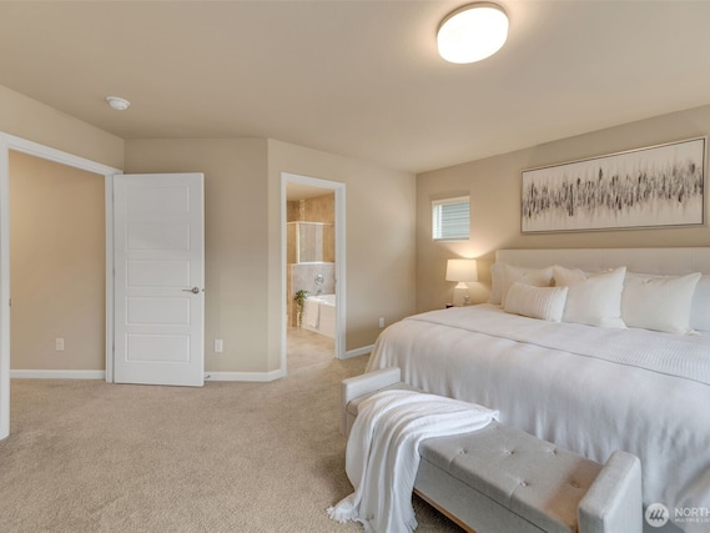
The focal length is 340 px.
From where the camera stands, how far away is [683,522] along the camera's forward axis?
122 cm

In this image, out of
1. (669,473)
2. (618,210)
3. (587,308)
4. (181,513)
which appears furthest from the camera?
(618,210)

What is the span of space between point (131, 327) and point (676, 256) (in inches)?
187

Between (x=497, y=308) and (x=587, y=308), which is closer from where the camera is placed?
(x=587, y=308)

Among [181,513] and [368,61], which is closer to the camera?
[181,513]

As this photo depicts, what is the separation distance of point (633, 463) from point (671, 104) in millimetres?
2803

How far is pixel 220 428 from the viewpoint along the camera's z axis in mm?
2409

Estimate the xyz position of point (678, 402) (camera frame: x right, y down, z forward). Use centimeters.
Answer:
(125, 53, 129)

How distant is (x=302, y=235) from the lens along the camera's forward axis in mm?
6135

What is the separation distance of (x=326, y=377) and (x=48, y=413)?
2.22 meters

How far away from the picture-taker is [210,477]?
188 centimetres

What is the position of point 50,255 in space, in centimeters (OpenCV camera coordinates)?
(-299, -11, 337)

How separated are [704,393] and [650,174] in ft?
7.62

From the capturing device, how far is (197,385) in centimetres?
319

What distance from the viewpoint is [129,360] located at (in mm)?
3246

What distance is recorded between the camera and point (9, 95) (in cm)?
235

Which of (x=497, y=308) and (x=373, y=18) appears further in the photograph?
(x=497, y=308)

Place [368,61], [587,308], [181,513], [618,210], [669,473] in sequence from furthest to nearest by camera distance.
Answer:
[618,210] > [587,308] > [368,61] > [181,513] > [669,473]

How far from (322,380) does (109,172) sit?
281cm

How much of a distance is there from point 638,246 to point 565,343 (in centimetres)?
177

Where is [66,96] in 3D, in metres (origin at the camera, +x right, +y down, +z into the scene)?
(-2.07, -1.22, 2.46)

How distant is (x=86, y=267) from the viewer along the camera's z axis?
3.35 m

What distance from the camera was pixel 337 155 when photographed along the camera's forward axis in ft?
12.9
